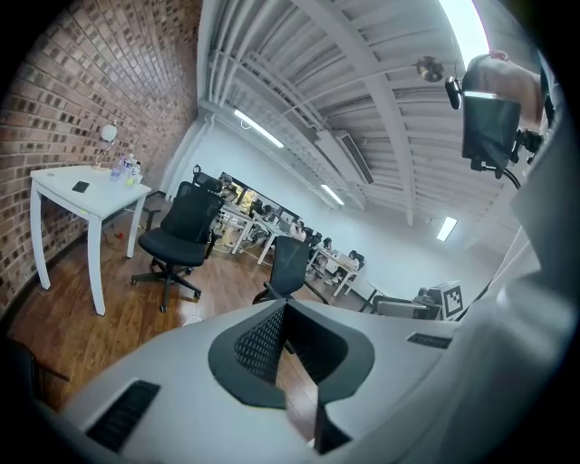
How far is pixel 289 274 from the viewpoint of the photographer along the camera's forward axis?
1078 mm

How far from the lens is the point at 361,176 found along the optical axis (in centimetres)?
277.0

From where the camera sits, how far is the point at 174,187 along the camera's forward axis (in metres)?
2.828

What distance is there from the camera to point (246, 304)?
1443mm

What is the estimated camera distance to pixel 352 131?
2.026m

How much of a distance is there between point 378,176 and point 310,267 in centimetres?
312.2

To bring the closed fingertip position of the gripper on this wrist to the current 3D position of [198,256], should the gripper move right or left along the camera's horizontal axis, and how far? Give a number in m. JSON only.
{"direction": "left", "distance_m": 0.644}

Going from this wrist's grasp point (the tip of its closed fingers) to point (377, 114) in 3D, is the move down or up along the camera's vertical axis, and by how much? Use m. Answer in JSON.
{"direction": "up", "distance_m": 1.666}

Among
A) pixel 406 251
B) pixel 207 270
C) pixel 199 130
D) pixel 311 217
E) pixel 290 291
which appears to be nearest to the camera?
pixel 290 291

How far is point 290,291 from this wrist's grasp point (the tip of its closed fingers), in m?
1.113

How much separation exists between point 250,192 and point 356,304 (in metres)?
4.532

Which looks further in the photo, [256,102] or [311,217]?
[311,217]

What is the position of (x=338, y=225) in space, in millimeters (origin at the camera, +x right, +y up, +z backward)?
(2081, 104, -5088)

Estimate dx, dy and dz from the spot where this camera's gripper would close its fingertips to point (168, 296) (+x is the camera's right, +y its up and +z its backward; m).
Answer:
(-0.948, -0.505, -0.728)

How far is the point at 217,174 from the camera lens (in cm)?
343.7

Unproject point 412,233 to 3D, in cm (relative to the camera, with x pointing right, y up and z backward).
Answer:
(385.0, -16.6, -323.4)

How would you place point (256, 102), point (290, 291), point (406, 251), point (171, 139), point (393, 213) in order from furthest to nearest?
point (393, 213)
point (406, 251)
point (256, 102)
point (171, 139)
point (290, 291)

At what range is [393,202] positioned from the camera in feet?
11.461

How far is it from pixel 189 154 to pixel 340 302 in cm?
506.5

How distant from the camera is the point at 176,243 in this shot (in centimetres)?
94.5

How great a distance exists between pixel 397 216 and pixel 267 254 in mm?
4243

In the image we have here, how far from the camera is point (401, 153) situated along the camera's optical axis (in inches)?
58.43

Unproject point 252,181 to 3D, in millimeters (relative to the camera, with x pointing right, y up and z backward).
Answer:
(-1001, 1440, -4089)

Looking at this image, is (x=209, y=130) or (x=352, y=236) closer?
(x=209, y=130)

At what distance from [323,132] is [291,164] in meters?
1.980

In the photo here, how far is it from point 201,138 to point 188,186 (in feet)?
8.347

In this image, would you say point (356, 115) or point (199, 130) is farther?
point (199, 130)
